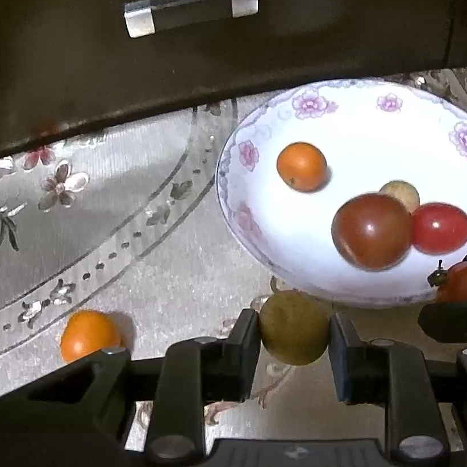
Prompt: Suppose the robot spins its wrist half a turn around the camera's viewing axis. Would the orange @ x=299, y=163 then appear left or right of the small dark red tomato @ x=441, y=226?
Response: right

Prompt: To widen the gap between the orange @ x=299, y=163 and the small dark red tomato @ x=441, y=226 by moving only the orange @ x=299, y=163, should it be shoved left or right in the image?
Response: left

Prompt: Suppose a person claims the orange @ x=299, y=163 is closer to the lens than the small olive-brown round fruit @ x=293, y=321. Is that person wrong or right?
Response: wrong

Prompt: With y measured upward from the image's bottom edge, is the y of the small olive-brown round fruit @ x=293, y=321 less than the y of the small dark red tomato @ x=441, y=226?
Response: yes

Prompt: If a lamp at the camera lit two equally pale objects, which would get less light, the small olive-brown round fruit @ x=293, y=321 or the orange @ x=299, y=163?
Response: the orange

